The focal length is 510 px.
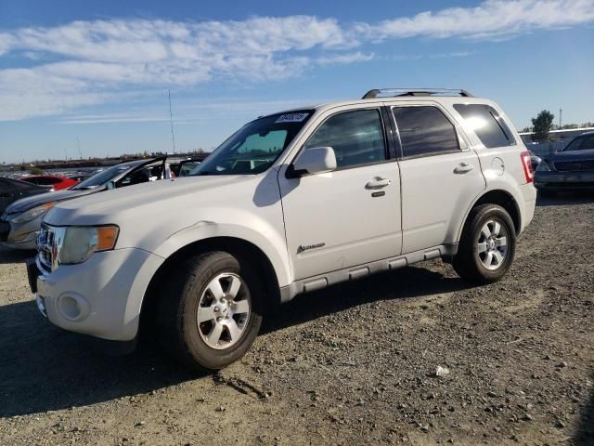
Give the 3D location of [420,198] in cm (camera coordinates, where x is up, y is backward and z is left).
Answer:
(23, -470, -115)

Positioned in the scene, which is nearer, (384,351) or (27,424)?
(27,424)

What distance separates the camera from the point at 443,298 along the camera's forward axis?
4.98m

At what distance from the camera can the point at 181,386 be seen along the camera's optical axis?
3.48 meters

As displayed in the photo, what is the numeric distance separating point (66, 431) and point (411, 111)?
12.7 ft

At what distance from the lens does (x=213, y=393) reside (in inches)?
132

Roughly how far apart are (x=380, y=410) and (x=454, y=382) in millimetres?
583

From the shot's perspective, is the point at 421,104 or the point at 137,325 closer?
the point at 137,325

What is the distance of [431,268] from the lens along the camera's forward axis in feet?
20.3

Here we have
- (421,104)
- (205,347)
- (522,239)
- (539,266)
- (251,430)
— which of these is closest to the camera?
(251,430)

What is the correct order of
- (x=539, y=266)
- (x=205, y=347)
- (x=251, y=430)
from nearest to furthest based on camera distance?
(x=251, y=430)
(x=205, y=347)
(x=539, y=266)

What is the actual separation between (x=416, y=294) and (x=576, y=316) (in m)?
1.46

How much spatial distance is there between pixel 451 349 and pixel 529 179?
2.75 metres

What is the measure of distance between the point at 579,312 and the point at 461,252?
3.89 feet

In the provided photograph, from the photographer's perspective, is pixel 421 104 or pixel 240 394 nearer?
pixel 240 394

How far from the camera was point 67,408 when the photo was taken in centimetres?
327

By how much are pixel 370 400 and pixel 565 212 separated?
27.4 ft

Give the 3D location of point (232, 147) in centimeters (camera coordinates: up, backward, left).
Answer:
(73, -489, 62)

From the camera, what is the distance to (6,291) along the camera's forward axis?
621 centimetres

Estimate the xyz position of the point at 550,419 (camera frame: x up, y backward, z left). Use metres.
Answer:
(-1.08, -2.79, -1.39)

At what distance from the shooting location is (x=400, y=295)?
17.0 ft

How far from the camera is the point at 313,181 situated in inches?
160

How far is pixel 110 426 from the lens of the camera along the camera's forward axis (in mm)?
3031
